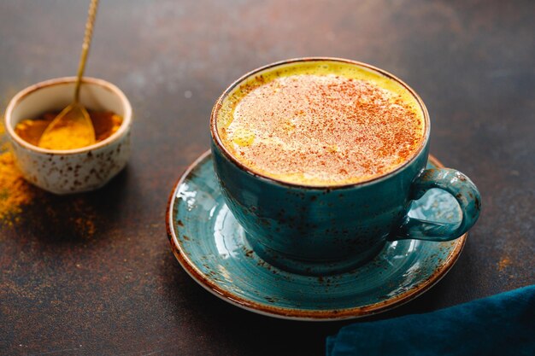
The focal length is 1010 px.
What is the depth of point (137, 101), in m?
0.65
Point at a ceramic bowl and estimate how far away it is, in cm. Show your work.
Pixel: (76, 160)
Edge pixels: (8, 106), (126, 164)
Size in the image = √((126 − 8)² + (164 − 106)²) = 131 px
Real size ≈ 7.3 cm
Distance from the camera = focal length × real size ÷ size in the image = 1010 × 7.3 ÷ 131 = 56.3 cm
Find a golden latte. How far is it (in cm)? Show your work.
Pixel: (321, 124)
Edge pixels: (215, 119), (424, 125)
Size in the image = √((424 − 215)² + (125 − 119)²) = 209 px
Real size ≈ 10.1 cm
Distance from the camera = focal length × real size ÷ size in the image = 1010 × 10.1 ÷ 209 = 48.8 cm
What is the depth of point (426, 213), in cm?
52.8
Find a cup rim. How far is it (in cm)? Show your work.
Pixel: (304, 186)
Edge pixels: (210, 123), (429, 125)
Size in the image = √((429 − 210)² + (125 − 123)²) = 219 px
Real size ≈ 10.4 cm
Distance from the camera = focal length × real size ÷ size in the image = 1010 × 10.4 ÷ 219 = 48.0 cm
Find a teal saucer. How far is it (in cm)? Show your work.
Pixel: (286, 289)
Edge pixels: (171, 241), (440, 277)
Size in the image = √((440 − 171)² + (277 − 241)²) = 271 px
Real size ≈ 13.2 cm
Distance from the camera = focal length × real size ÷ size in the image = 1010 × 13.2 ÷ 271 = 49.2 cm
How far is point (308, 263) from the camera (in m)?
0.50
